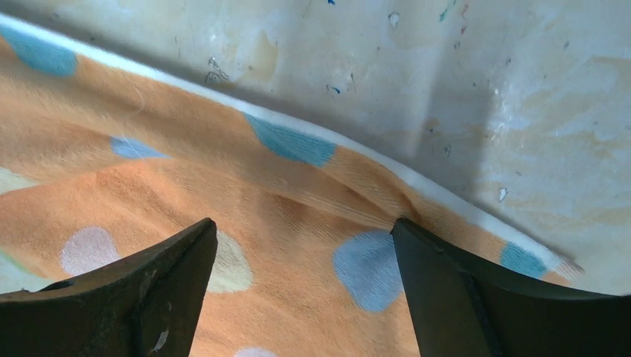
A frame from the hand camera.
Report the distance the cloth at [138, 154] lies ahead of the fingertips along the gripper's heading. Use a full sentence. Only counting the approach direction, the cloth is forward of the fingertip plane by 1.6in.
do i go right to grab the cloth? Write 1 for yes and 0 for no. 0
